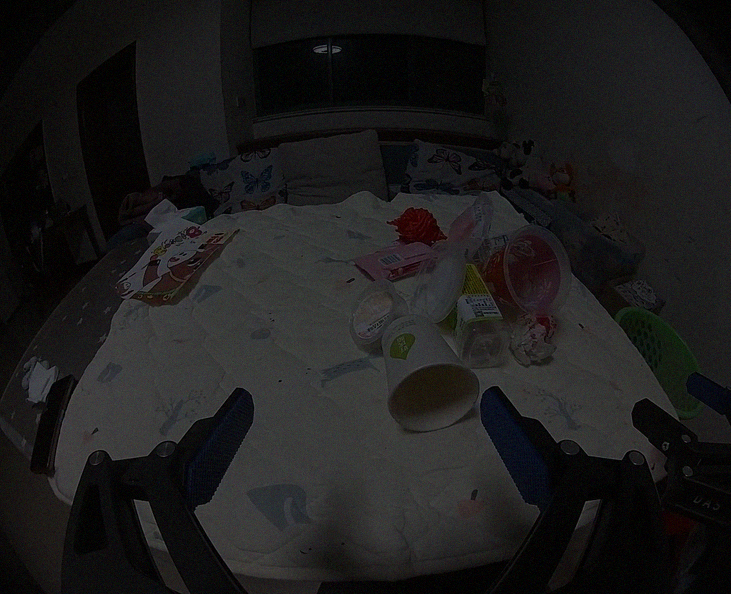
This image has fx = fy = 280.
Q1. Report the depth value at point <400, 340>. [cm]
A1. 21.6

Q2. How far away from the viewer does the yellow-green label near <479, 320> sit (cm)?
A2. 23.4

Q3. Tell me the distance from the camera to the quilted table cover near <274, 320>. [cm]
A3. 32.6

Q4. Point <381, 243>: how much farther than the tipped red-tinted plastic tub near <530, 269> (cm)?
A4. 17.9

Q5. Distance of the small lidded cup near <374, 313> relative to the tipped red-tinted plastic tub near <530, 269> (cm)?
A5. 19.3

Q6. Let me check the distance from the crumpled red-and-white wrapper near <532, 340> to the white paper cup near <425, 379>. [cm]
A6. 13.0

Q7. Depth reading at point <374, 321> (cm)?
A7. 28.2

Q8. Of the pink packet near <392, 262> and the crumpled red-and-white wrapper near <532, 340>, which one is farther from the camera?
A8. pink packet

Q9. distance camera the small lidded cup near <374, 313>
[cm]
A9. 28.9

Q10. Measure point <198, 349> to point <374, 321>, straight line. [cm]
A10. 20.9

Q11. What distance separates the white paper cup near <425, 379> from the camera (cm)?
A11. 19.3

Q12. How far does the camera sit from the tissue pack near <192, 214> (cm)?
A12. 56.4

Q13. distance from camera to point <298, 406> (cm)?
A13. 23.3

